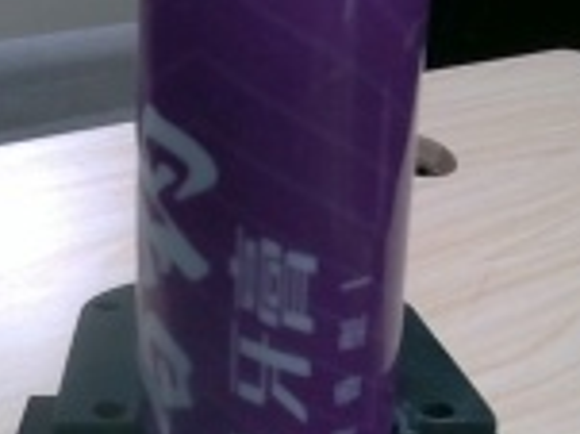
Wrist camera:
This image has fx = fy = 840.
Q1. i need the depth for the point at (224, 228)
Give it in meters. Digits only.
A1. 0.066

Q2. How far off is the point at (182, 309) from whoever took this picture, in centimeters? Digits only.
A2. 6.8

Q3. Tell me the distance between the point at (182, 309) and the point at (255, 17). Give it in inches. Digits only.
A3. 0.9

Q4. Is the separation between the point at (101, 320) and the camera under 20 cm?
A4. yes

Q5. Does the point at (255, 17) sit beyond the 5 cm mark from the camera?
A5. yes

